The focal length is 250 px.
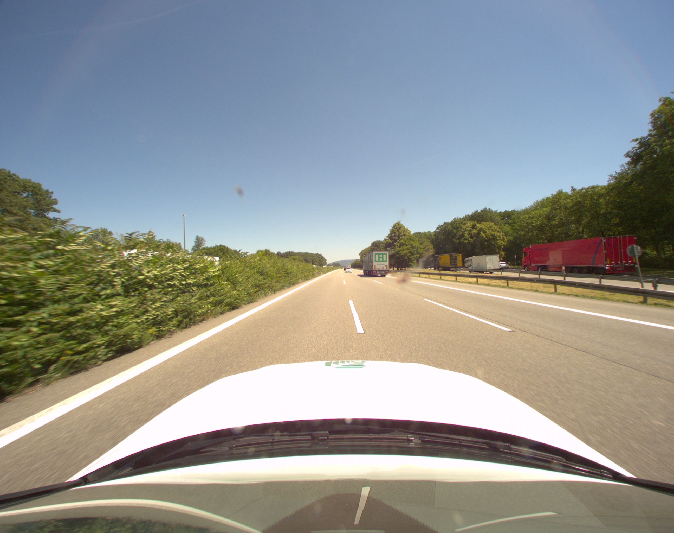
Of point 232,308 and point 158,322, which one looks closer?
point 158,322

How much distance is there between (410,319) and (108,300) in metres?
6.97

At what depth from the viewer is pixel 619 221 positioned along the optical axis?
32245 millimetres

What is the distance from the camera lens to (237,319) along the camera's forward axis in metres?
7.52

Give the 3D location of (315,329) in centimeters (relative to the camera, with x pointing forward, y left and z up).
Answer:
(618, 64, -156)

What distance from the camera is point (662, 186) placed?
88.0 feet

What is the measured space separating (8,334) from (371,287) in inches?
658

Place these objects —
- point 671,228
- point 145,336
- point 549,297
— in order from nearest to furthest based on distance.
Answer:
point 145,336 → point 549,297 → point 671,228

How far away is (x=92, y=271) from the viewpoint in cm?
491

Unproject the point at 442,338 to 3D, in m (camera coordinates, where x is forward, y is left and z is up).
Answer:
(5.39, -2.15, -1.54)

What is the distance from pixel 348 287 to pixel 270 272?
633 cm

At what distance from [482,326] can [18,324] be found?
8.59m

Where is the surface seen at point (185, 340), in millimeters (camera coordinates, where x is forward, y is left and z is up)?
(5458, 3372, -1618)

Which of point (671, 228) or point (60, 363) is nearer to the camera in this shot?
point (60, 363)

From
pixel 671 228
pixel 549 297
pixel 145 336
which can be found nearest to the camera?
pixel 145 336

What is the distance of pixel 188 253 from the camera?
8.75m

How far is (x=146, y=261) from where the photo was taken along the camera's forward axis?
726cm

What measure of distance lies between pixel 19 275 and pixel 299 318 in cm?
540

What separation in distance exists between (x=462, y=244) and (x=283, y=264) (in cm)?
7363

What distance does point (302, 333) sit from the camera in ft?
19.5

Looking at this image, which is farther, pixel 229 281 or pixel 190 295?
pixel 229 281

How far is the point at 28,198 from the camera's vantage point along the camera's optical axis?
4697cm

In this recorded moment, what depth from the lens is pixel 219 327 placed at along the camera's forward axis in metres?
6.64
